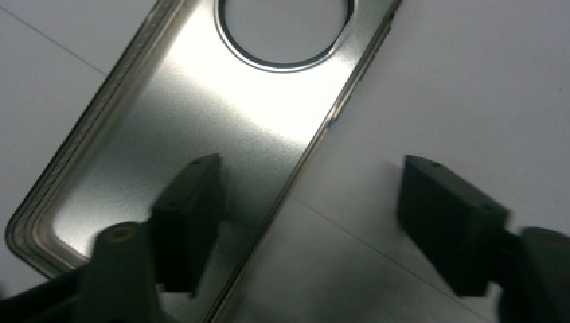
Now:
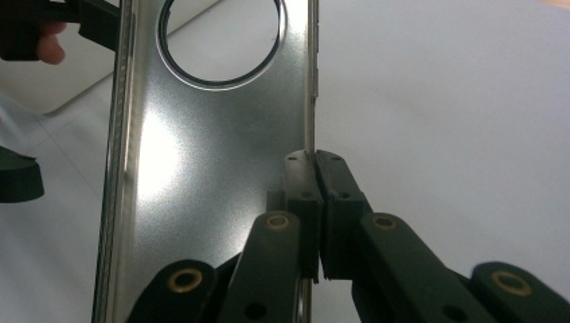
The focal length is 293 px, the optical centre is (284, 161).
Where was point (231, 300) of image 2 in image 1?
on the gripper
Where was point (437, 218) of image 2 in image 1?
[272, 27]
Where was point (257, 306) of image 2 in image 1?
on the gripper
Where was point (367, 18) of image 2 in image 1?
out of view
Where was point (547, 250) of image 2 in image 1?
[424, 52]
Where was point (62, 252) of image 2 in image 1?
out of view
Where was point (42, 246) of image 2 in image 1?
out of view
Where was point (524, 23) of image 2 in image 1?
out of view
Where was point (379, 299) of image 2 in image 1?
on the gripper
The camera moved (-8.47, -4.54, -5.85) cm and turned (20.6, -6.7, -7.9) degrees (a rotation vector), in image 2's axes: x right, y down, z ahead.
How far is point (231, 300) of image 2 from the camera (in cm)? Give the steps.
Match in image 1: it moves with the camera, so can't triangulate
Depth by eye: about 4.7 cm
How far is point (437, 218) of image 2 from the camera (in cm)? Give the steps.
Match in image 1: (272, 27)
Lens distortion: small
Without the rotation = (272, 27) rotated by (-20.6, 6.7, 7.9) degrees = (316, 142)
Shift in x = 316 - 437 = -121 px
Pixels from centre = 316 - 284 = 32 px
Depth = (focal length * move right - pixels from centre * move ahead) / shift = (293 * (-8.47) - 32 * (-5.85)) / (-121) = (-2481.71 - (-187.2)) / (-121) = -2294.51 / (-121) = 19.0 cm
